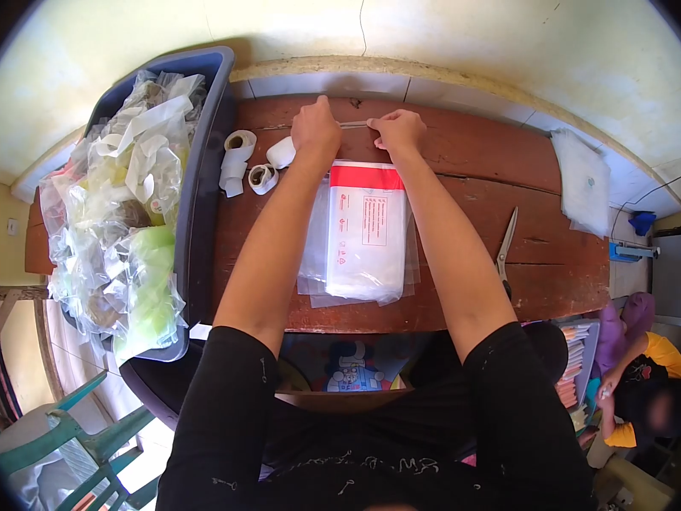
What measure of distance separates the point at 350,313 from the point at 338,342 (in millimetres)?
309

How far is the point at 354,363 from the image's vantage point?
0.69m

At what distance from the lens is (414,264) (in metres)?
0.41

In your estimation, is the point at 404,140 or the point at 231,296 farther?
the point at 404,140

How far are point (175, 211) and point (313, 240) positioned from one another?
0.709ft

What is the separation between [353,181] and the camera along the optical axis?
1.346ft

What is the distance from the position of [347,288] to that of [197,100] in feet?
1.38

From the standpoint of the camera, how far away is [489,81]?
0.38 m

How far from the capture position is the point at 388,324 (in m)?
0.41

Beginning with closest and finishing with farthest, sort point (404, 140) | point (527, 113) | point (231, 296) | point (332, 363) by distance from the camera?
point (231, 296), point (404, 140), point (527, 113), point (332, 363)

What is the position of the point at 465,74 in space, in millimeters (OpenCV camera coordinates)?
(246, -363, 383)

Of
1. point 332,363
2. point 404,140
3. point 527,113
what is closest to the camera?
point 404,140

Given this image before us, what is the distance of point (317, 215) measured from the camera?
415 mm

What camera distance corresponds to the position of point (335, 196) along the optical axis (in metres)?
0.41

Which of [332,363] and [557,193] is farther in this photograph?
[332,363]

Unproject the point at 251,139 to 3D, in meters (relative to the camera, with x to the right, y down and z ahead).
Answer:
(-0.152, -0.199, 0.396)

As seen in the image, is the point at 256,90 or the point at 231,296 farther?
the point at 256,90

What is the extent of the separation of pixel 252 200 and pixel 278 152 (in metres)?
0.09

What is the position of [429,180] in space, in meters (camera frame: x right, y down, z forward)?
(0.115, -0.098, 0.315)

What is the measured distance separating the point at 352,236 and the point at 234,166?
22.8 centimetres

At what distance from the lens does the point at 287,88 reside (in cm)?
42.4

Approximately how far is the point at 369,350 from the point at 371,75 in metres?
0.66

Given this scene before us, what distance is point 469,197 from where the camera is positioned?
1.376 ft
